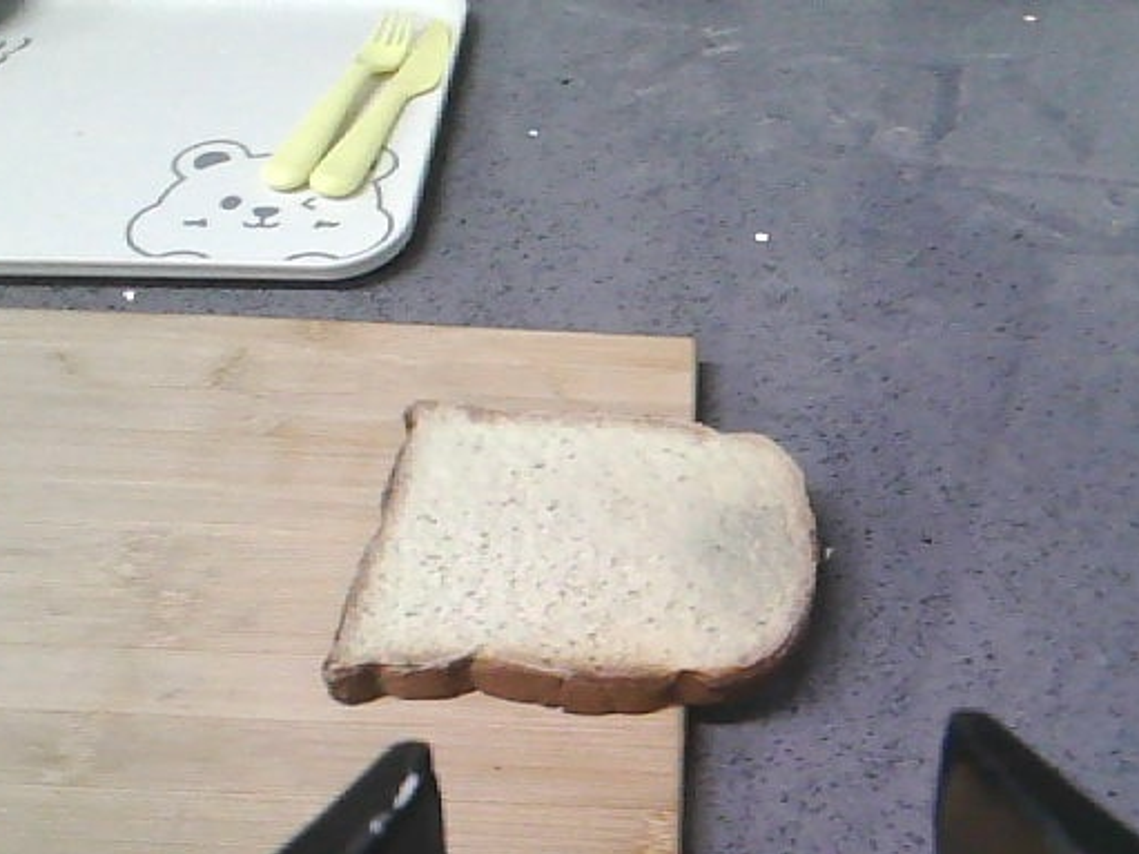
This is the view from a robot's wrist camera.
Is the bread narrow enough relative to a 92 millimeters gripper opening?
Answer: nope
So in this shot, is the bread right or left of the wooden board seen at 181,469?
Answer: right
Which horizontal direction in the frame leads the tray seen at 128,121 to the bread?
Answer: right
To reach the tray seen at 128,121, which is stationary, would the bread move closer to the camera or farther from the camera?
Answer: farther
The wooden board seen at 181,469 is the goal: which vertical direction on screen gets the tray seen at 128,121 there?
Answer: down
